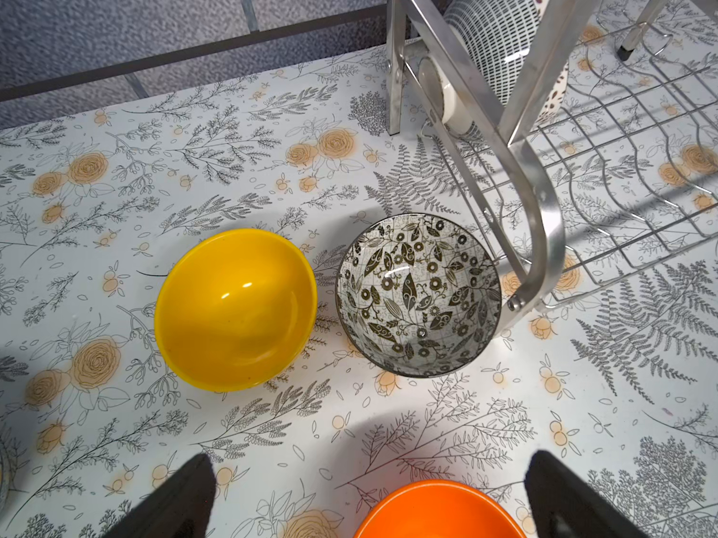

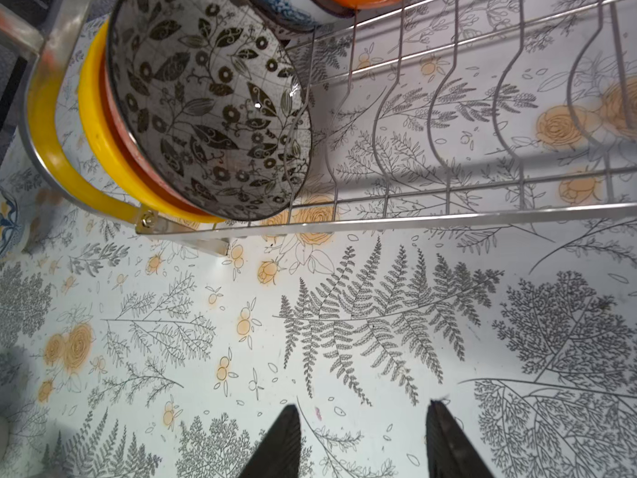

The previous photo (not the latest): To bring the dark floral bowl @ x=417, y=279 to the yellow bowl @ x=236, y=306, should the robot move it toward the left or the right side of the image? left
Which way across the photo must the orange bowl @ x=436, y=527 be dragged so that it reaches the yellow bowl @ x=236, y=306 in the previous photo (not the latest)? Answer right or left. left
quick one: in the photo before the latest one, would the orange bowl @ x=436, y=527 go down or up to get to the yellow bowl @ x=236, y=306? up
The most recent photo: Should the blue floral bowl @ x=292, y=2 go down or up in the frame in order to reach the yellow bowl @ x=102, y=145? down
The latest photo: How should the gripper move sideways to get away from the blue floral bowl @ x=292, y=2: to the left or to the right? right
